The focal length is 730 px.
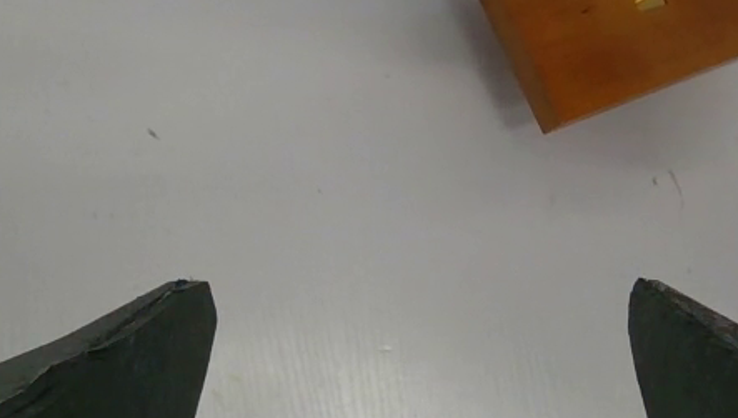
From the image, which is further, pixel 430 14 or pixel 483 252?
pixel 430 14

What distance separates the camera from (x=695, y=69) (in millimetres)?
442

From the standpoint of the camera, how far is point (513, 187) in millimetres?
423

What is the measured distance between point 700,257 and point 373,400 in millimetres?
231

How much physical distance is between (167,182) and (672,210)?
0.999ft

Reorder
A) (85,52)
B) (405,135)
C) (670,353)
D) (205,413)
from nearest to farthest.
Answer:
(670,353)
(205,413)
(85,52)
(405,135)

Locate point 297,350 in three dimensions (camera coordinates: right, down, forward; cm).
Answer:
(-3.5, 7.1, 36.5)

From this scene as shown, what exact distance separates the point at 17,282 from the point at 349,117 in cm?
18.4

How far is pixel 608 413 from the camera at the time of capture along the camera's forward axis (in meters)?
0.40

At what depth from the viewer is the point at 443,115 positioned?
1.393 feet

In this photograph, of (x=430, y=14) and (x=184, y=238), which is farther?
(x=430, y=14)

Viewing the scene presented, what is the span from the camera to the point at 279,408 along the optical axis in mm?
355

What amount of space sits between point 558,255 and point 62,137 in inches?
10.78

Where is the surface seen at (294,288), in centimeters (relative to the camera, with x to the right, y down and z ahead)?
(-3.7, 4.1, 37.3)

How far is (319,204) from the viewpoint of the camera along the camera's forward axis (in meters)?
0.39

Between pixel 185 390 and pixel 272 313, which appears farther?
pixel 272 313

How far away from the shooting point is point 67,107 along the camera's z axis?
37.1 centimetres

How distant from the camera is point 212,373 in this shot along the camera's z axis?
1.156 feet

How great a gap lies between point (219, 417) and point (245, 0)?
22.5 cm

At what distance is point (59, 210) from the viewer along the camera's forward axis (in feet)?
1.17

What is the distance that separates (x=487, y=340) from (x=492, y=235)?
0.06m

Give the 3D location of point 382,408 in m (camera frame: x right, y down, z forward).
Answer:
(0.007, 0.101, 0.367)

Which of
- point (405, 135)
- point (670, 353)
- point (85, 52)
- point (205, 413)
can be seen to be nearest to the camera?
point (670, 353)
